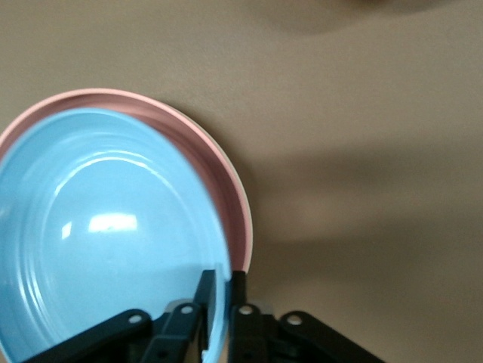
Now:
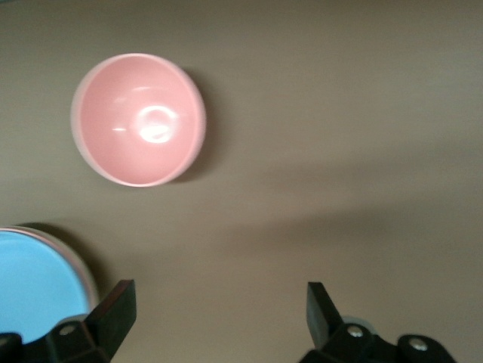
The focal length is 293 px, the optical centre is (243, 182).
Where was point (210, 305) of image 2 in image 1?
[448, 247]
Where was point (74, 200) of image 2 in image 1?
[207, 55]
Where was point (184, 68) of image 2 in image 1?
out of view
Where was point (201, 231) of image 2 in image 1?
[449, 108]
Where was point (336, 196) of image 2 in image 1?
out of view
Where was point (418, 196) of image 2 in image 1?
out of view
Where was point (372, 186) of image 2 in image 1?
out of view
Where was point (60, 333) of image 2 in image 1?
on the gripper
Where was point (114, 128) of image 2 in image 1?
out of view
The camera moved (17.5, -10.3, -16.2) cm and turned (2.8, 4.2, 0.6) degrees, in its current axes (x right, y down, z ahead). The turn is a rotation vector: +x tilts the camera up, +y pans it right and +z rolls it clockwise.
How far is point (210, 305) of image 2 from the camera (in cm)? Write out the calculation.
Match in image 1: (448, 247)
Lens distortion: small
Without the rotation = (448, 247) rotated by (-2.8, -4.2, -0.6) degrees = (420, 257)
Disparity in x = 420 - 210 = 210 px
Pixels from centre = 420 - 243 = 177 px
Depth = (focal length · move right - pixels from centre · move ahead) / disparity = (293 · 17.5 - 177 · (-16.2)) / 210 = (5127.5 - (-2867.4)) / 210 = 7994.9 / 210 = 38.1 cm
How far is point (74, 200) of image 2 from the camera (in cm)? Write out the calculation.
Match in image 1: (207, 55)
Lens distortion: small
Without the rotation = (207, 55) rotated by (-2.8, -4.2, -0.6) degrees = (185, 71)
Disparity in y = 71 - 200 = -129 px
Pixels from centre = 71 - 182 = -111 px
Depth = (focal length · move down - pixels from centre · move ahead) / disparity = (293 · (-10.3) - (-111) · (-16.2)) / (-129) = (-3017.9 - 1798.2) / (-129) = -4816.1 / (-129) = 37.3 cm
